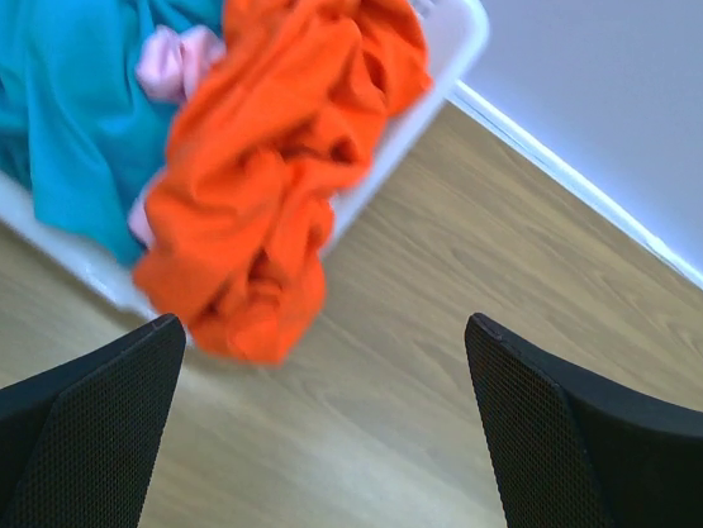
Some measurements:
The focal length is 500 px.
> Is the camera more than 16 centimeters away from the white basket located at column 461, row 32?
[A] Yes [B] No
A
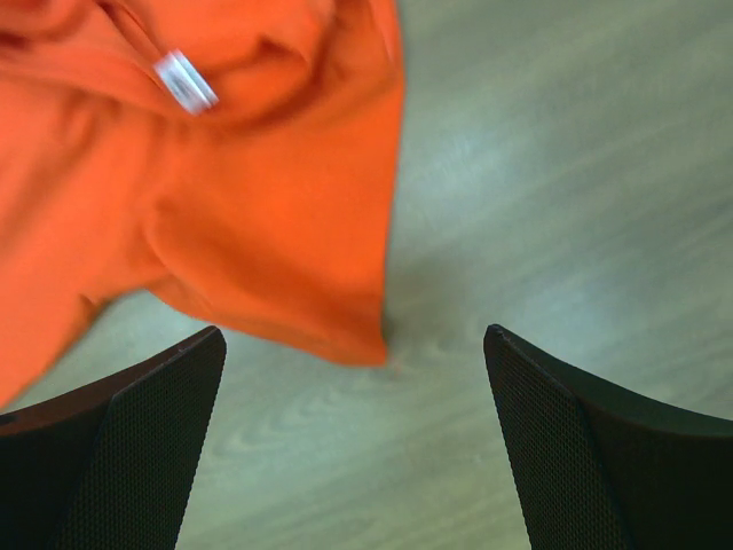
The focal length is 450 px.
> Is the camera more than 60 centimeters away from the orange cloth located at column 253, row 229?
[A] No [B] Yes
A
